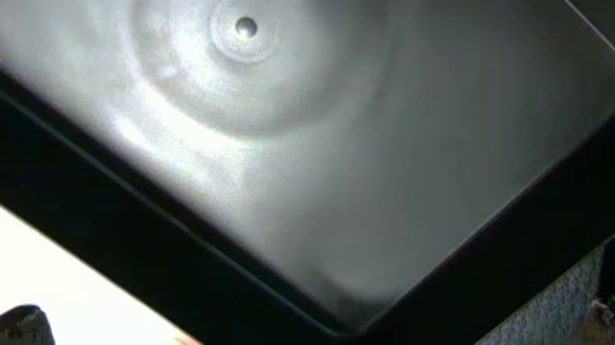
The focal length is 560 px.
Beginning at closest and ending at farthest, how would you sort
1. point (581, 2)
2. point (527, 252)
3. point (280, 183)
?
point (581, 2) < point (527, 252) < point (280, 183)

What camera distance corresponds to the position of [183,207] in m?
0.24

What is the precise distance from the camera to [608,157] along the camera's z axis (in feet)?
0.67

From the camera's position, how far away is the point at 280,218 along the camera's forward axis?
0.24 metres

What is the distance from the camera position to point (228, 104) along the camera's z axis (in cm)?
21.9

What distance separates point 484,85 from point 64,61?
0.16 metres

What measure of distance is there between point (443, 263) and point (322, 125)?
0.261 ft

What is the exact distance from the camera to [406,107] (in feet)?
0.70

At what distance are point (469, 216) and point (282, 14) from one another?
4.35 inches

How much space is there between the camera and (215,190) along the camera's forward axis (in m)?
0.23

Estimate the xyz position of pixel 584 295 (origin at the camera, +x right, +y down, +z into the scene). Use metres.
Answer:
(0.119, 0.053, 0.241)

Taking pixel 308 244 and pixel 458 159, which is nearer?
pixel 458 159

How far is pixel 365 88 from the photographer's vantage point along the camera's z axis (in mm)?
213

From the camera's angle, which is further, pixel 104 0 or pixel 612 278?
pixel 612 278

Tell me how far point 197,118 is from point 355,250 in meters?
0.09

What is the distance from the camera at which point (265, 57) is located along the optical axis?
8.30 inches

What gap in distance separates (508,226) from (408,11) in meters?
0.10

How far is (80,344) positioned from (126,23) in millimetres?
161

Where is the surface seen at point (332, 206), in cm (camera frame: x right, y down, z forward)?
(1.0, 1.4, 23.4)

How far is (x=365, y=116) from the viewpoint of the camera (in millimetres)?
217

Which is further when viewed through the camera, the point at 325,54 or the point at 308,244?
the point at 308,244

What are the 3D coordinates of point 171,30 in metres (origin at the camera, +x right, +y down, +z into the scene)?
(-0.051, -0.054, 0.209)

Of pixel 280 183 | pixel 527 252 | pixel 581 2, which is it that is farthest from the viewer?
pixel 280 183
